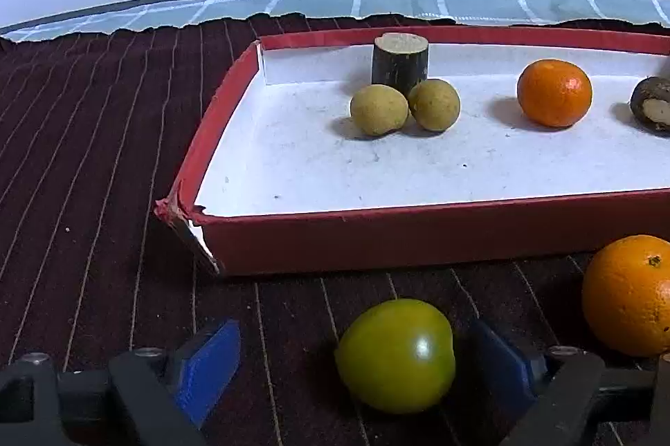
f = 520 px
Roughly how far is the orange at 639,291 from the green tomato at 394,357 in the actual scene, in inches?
3.1 inches
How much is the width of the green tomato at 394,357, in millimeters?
33 millimeters
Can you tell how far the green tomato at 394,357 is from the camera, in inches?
5.2 inches
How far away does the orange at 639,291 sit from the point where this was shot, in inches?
5.6 inches
